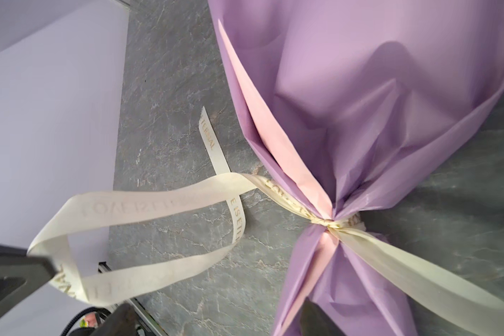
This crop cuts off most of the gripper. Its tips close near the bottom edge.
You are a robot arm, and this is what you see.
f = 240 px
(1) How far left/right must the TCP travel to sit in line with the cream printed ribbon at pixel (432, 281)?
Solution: Measured left/right from the fingertips, the cream printed ribbon at pixel (432, 281) sits 111 mm right.
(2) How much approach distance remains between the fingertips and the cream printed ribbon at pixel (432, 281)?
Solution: Moving straight along its axis, the tool tip reaches the level of the cream printed ribbon at pixel (432, 281) after 24 mm.
